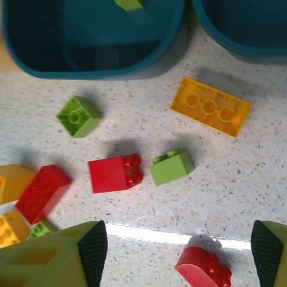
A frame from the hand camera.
**what's the side-to-side gap from the fingers to the red lego near (203,269)
Measure in centimetres. Reply in plain English.**
Probably 2.2 centimeters right.

**How far are the pincers' tips from the legos near (172,167)? Measure in centimetres. Reply in plain English.**
Roughly 11.0 centimeters.

**Gripper vs the red lego near (203,269) in the camera picture: move up or move down to point straight at it? Reply in plain English.**
Down, in the image.

**From the camera, how far is the red lego near (203,269)? Measure in centimetres. Reply in plain English.**
20.0 centimeters from the camera.

